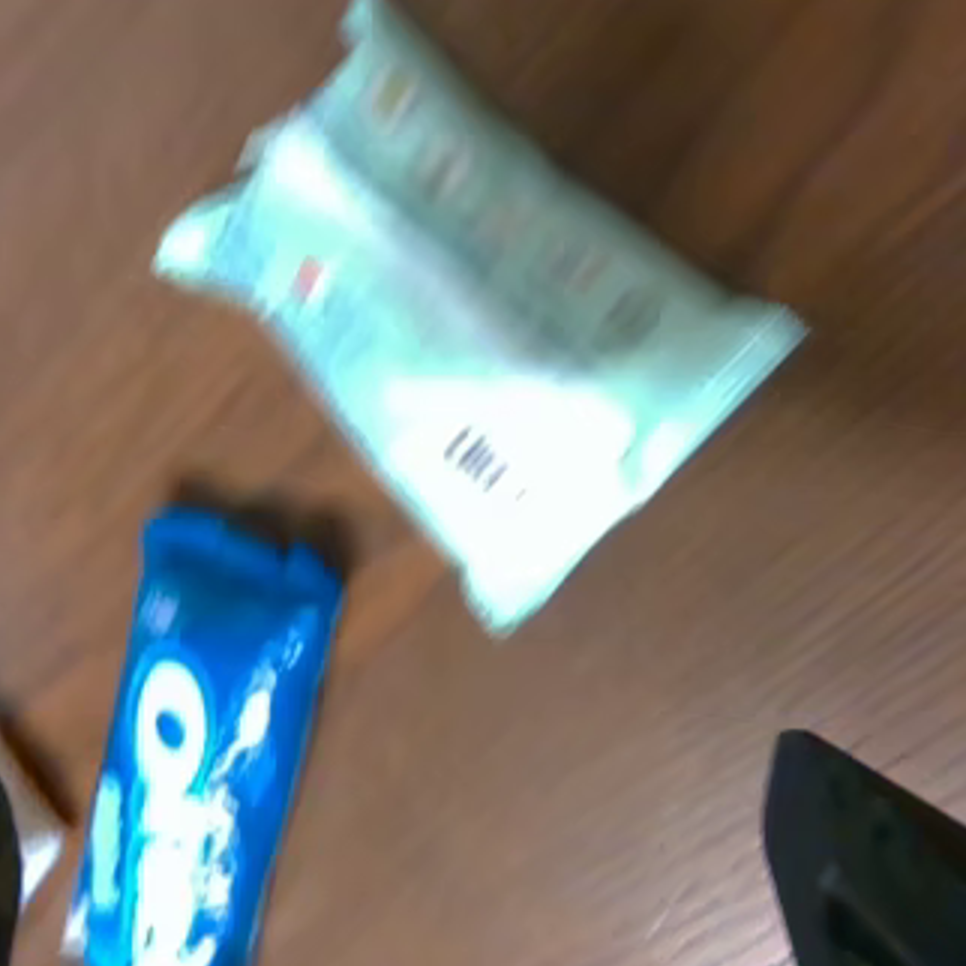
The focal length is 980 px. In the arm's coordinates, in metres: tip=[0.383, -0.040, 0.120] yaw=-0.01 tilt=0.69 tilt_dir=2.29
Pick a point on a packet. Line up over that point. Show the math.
Packet: at (478, 304)
Where the gripper would land: (655, 679)
Offset right in the image ≈ -0.032 m
Offset up in the image ≈ 0.081 m
Image right, in the arm's axes = (cos(yaw), sin(yaw)) = (cos(-0.01), sin(-0.01)) = (1.000, -0.010)
Image up, in the arm's axes = (-sin(yaw), cos(yaw)) = (0.010, 1.000)
Move = offset right · image right + offset up · image up = -0.032 · (1.000, -0.010) + 0.081 · (0.010, 1.000) = (-0.031, 0.081) m
Target = tip + move = (0.383, -0.040) + (-0.031, 0.081) = (0.352, 0.041) m
Length of the move = √((-0.031)² + 0.081²) = 0.087 m
Already lined up (within 0.02 m)? 0.087 ≥ 0.02, so no
